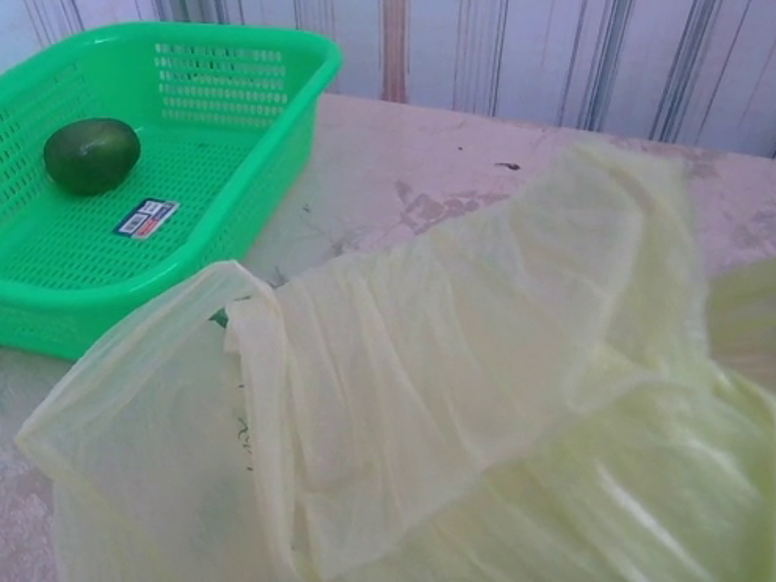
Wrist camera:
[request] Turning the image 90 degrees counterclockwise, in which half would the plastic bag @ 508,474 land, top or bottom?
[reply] top
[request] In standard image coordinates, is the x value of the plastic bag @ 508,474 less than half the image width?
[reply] no
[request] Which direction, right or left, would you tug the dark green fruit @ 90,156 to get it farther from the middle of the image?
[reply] left
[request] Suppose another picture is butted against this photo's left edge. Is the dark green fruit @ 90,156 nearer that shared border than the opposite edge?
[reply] yes
